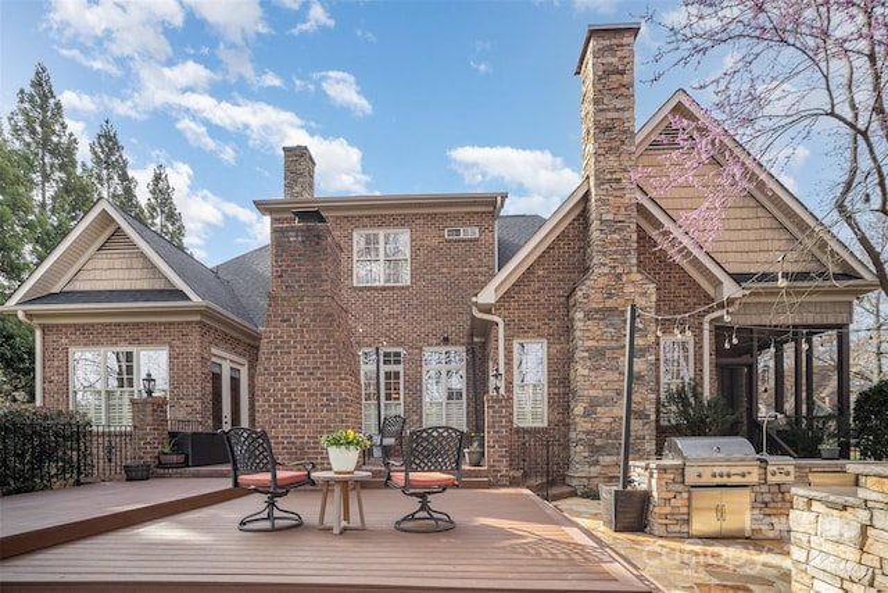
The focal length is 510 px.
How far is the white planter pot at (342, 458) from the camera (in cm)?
501.2
